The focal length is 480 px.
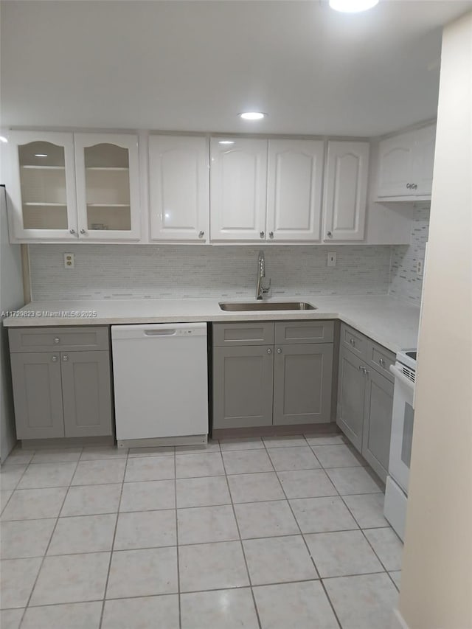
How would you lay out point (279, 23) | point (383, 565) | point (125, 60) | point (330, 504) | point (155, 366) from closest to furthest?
point (279, 23), point (125, 60), point (383, 565), point (330, 504), point (155, 366)

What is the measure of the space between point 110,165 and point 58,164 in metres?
0.34

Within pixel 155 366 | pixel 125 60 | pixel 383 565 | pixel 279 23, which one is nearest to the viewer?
pixel 279 23

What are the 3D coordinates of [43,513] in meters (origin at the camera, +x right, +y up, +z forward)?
(-1.03, -1.07, 2.59)

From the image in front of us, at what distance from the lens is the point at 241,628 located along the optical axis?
188 cm

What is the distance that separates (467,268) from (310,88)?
47.6 inches

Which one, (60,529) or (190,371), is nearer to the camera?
(60,529)

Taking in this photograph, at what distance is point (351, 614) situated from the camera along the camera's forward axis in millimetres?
1948

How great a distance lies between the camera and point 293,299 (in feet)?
12.3

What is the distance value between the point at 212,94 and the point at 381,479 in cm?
224

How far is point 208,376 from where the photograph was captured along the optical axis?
11.0ft

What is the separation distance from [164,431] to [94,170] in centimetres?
182

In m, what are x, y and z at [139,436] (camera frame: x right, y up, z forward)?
(-0.66, -0.83, 3.27)

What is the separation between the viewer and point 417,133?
2914mm

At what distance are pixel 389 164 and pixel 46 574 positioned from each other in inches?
122

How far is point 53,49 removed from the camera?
5.59 ft

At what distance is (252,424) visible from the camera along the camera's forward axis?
3395 mm

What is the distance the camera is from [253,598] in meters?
2.03

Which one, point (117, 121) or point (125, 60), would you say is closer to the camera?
point (125, 60)

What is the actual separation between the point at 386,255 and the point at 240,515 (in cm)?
238

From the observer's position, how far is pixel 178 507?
266 cm

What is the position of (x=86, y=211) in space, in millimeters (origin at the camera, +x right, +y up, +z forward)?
(-1006, 696, 3246)

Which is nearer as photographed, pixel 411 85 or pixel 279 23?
pixel 279 23
